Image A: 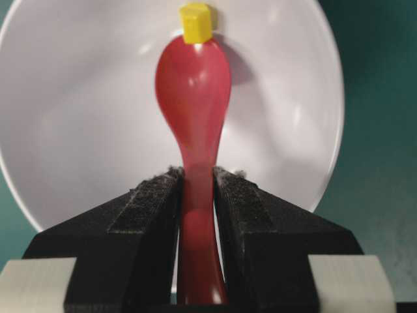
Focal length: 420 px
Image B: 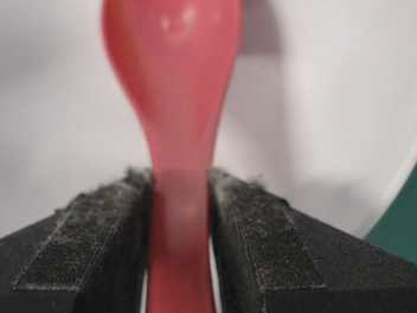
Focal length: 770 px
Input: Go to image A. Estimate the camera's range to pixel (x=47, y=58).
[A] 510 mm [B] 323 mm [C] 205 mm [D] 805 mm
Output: C
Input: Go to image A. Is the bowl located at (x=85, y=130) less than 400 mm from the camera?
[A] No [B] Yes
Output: B
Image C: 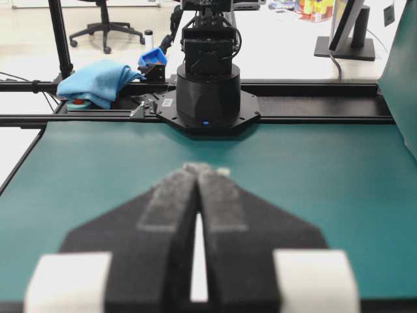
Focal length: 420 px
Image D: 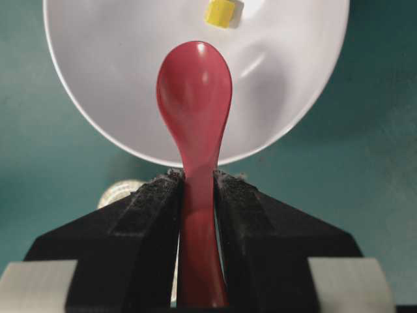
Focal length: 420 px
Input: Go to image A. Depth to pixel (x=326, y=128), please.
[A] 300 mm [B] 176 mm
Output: B
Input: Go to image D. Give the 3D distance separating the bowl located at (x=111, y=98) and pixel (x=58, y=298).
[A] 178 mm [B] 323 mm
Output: A
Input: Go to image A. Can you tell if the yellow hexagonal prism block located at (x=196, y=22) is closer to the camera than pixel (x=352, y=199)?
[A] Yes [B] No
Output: A
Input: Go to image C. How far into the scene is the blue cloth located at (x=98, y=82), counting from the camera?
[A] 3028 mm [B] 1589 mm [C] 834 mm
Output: C
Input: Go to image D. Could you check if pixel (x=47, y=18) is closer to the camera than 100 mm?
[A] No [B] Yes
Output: A
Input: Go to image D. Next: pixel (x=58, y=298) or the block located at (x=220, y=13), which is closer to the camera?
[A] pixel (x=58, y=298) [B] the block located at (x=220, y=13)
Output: A
